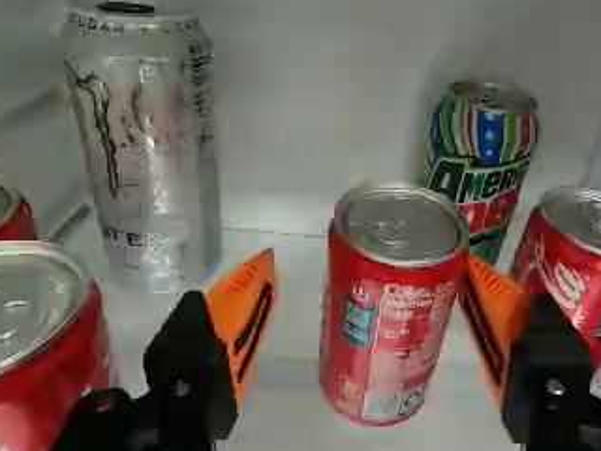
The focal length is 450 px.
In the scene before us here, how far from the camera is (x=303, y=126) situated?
0.308m

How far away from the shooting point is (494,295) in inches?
5.98

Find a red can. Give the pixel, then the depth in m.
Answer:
(391, 331), 0.174 m

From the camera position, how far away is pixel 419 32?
10.44 inches

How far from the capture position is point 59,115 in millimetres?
295

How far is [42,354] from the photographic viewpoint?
13.0cm

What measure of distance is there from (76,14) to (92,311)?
0.444ft

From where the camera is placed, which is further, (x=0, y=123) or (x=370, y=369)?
(x=0, y=123)

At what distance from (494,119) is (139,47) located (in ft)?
0.599

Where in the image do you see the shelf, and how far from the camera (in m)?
(277, 444), 0.220 m

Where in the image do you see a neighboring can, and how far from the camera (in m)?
(598,254), 0.165 m

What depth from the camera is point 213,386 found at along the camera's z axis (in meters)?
0.131

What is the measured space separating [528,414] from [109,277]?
24.2 centimetres

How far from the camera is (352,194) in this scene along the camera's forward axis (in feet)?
0.622

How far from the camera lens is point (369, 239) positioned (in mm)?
166

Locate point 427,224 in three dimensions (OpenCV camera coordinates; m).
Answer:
(0.051, 0.000, 0.173)

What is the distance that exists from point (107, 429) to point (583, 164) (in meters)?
0.325

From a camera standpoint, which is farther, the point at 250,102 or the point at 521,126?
the point at 250,102

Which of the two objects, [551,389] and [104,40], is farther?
[104,40]

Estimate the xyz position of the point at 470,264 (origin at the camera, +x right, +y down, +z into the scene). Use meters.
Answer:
(0.068, 0.016, 0.173)
